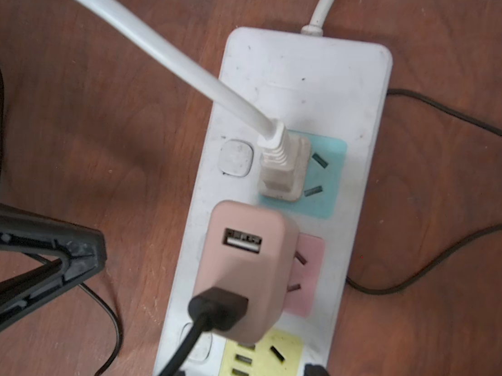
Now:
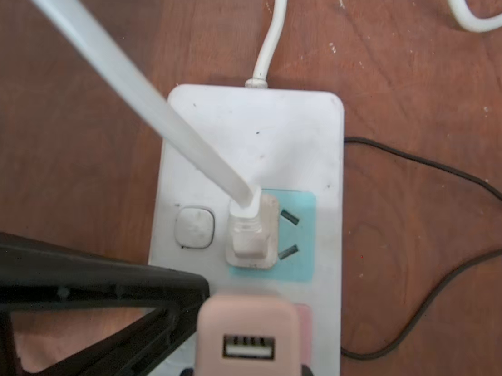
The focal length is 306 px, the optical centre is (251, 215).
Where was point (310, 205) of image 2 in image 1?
[340, 152]
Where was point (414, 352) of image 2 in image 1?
[419, 298]
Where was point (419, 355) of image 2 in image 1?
[424, 301]
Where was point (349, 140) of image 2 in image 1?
[393, 92]
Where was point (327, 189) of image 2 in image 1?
[359, 139]
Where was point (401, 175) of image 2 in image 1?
[443, 131]
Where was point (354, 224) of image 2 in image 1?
[384, 174]
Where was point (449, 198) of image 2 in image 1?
[490, 160]
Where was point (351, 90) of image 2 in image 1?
[407, 38]
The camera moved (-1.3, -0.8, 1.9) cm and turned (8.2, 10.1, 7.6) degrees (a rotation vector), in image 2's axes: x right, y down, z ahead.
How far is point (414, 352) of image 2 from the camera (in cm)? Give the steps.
In image 1: (419, 298)
Lens distortion: small, but non-square pixels can throw off triangulation
Depth by eye ≈ 14.5 cm
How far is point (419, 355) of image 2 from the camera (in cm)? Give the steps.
In image 1: (424, 301)
Lens distortion: small, but non-square pixels can throw off triangulation
Depth by eye ≈ 14.4 cm
